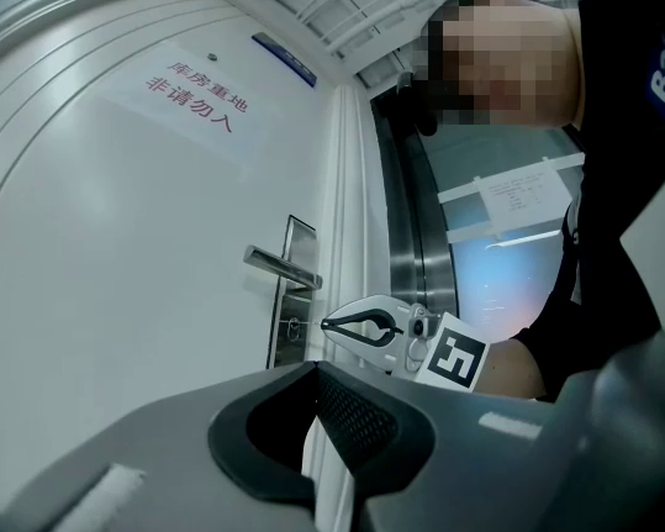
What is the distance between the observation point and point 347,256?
1.315 feet

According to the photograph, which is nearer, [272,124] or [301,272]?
[301,272]

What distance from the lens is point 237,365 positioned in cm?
21.8

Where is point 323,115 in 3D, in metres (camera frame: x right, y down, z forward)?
(-0.019, -0.522, 0.548)

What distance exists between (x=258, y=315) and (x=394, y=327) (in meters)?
0.194

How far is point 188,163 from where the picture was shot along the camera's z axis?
209 millimetres

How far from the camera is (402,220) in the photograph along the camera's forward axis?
0.657 metres

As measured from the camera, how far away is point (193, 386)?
166 millimetres

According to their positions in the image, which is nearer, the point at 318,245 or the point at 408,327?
the point at 408,327

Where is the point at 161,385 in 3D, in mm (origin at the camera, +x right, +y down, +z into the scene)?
(-197, 139, 138)

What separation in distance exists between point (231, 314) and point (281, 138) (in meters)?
0.387

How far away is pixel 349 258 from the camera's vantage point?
0.402m

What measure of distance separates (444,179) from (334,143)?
0.530 meters

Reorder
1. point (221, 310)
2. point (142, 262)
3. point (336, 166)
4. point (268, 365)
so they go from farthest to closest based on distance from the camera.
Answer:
point (336, 166)
point (268, 365)
point (221, 310)
point (142, 262)

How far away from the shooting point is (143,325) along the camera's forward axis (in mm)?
142

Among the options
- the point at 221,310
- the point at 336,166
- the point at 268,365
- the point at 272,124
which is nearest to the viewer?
the point at 221,310

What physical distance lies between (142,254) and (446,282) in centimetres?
76.6

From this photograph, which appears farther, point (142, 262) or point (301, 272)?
point (301, 272)

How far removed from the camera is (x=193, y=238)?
20.6cm

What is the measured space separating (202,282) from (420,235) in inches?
29.06

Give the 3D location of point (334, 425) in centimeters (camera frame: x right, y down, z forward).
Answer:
(0.3, 7.9, 7.5)

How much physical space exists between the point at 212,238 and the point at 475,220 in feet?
2.636

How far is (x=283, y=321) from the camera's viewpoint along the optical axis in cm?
28.2
